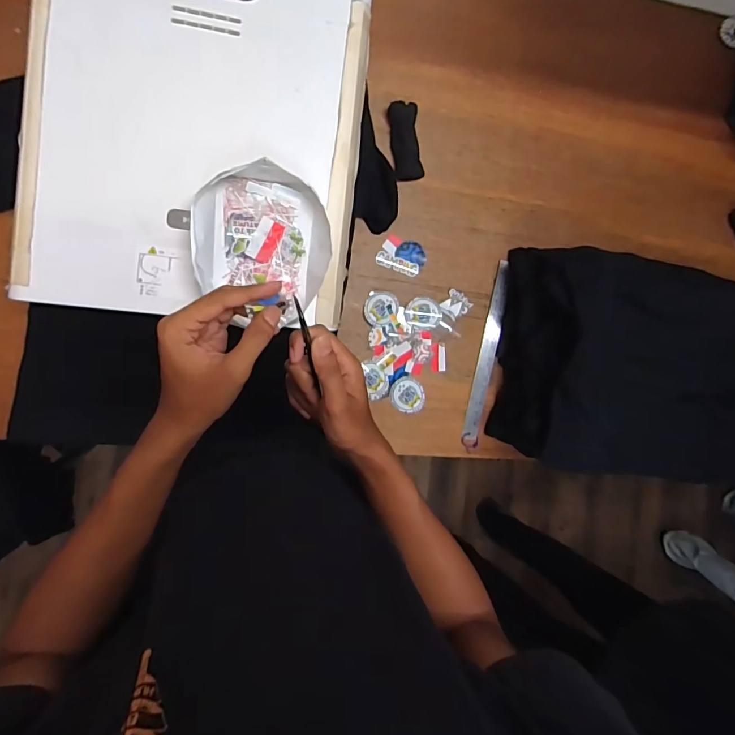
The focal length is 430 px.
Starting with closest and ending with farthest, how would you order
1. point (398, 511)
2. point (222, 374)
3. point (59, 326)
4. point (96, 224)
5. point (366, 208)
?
1. point (222, 374)
2. point (398, 511)
3. point (96, 224)
4. point (59, 326)
5. point (366, 208)

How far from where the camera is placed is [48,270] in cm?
49.7

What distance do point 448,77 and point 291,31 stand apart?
12.91 inches

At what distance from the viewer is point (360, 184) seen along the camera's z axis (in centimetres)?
71.9

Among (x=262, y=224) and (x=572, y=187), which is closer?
(x=262, y=224)

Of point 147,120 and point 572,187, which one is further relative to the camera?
point 572,187

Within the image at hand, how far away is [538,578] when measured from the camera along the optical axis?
1.592 metres

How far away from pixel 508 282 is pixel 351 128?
1.302 feet

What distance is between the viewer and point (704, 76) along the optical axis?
2.833 feet

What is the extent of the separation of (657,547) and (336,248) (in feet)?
6.547

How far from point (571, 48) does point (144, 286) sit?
864mm

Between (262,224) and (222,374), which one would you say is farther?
(262,224)

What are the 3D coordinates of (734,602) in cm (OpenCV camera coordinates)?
(126.5, 80.6, 164.2)

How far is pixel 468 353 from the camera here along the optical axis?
0.800 m

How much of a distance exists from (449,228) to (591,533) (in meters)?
1.567

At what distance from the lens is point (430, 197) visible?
75.1 cm

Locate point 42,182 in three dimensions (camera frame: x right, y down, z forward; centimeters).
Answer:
(-38.8, -22.2, 48.3)

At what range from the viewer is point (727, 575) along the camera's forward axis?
1.681m

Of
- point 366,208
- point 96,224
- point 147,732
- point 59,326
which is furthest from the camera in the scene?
point 366,208

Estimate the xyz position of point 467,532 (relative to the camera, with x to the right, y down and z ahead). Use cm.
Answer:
(37.2, 62.3, 172.9)

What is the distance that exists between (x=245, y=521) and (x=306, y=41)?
606 mm

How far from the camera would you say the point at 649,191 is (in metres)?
0.837

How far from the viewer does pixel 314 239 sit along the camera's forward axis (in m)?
0.550
